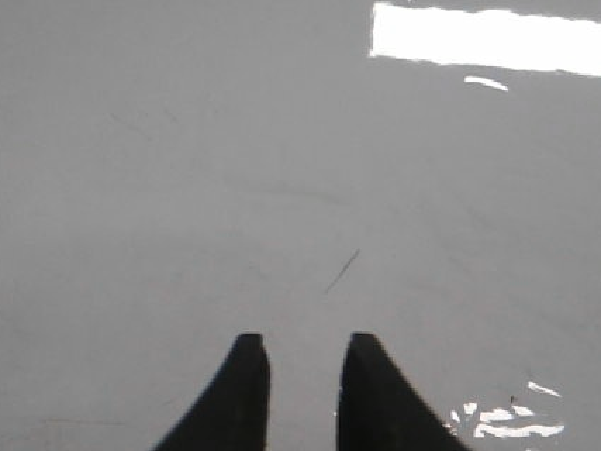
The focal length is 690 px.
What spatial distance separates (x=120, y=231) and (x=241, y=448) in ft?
0.500

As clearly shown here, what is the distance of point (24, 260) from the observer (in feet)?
0.725

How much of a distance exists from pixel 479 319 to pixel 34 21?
0.176m

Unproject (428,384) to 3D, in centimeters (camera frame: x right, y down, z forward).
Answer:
(4.0, 4.9, 21.9)

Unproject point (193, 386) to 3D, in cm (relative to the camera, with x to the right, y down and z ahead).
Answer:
(-3.3, 4.9, 21.8)

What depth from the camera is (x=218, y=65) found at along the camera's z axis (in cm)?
23.1

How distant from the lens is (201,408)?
0.291 feet

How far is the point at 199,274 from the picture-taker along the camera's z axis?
22.2 cm

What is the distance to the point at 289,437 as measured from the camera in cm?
21.6

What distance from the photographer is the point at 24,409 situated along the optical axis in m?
0.215

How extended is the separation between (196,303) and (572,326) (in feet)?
0.390

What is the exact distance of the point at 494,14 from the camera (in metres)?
0.237

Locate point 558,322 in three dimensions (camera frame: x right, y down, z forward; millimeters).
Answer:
(82, 30, 222)

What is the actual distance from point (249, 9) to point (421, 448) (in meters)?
0.185

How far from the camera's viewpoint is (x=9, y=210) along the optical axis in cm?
22.3

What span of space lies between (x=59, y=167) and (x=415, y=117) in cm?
11.8

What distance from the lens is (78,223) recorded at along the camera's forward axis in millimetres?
223

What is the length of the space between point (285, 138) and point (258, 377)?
0.459 feet
